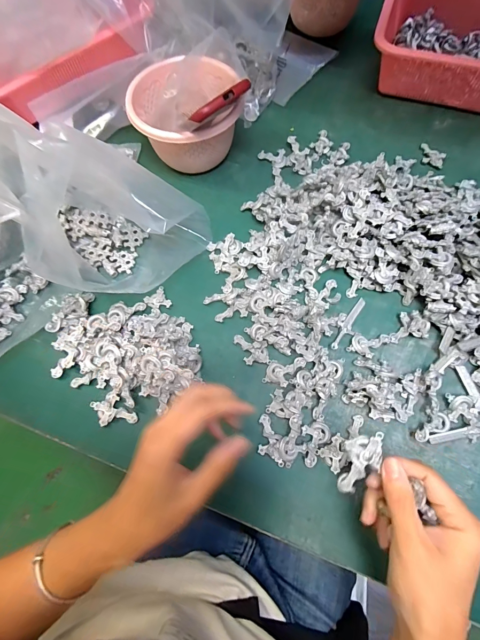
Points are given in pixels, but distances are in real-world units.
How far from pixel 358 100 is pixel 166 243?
1.295ft

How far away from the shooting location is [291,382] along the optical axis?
0.343 m

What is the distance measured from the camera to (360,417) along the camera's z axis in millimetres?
336

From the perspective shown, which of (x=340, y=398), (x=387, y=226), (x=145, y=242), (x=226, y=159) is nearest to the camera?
(x=340, y=398)

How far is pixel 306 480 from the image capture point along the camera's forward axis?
1.037 ft

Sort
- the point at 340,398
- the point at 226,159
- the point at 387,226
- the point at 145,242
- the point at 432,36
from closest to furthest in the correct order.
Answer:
the point at 340,398 < the point at 387,226 < the point at 145,242 < the point at 226,159 < the point at 432,36

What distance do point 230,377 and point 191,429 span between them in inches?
5.67

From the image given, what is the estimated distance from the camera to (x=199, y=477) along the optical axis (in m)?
0.221

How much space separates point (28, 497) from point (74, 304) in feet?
3.239

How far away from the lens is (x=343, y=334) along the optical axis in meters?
0.366

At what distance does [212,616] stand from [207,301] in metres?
0.316

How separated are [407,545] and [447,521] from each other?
3.1 centimetres

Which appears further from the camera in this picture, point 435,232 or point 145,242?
point 145,242

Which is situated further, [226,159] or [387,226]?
[226,159]

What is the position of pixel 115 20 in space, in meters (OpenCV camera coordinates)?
(-0.179, -0.430, 0.451)

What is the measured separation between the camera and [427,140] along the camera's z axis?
477mm

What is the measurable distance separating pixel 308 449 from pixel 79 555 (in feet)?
0.710

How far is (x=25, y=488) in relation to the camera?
100.9cm

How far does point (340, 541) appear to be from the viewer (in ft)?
0.971

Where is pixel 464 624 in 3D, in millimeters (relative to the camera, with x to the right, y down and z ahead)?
(140, 190, 195)

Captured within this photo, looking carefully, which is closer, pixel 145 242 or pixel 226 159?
pixel 145 242

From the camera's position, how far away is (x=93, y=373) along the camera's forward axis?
358 millimetres

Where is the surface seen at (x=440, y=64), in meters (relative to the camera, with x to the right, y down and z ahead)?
(0.325, -0.413, 0.509)
